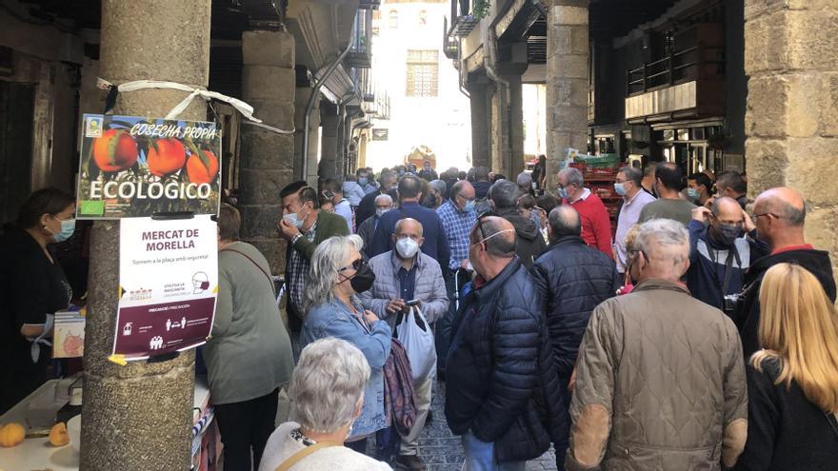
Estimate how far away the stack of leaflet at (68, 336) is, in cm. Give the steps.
Edges: (69, 311), (68, 358)
Real size ≈ 24.4 cm
Size in the image = √((69 - 68)² + (358 - 311)²) = 47 px
Focal length ≈ 720 px
Distance from the camera = focal length · real size / size in the image = 720 · 24.4 / 47 = 373.8 cm
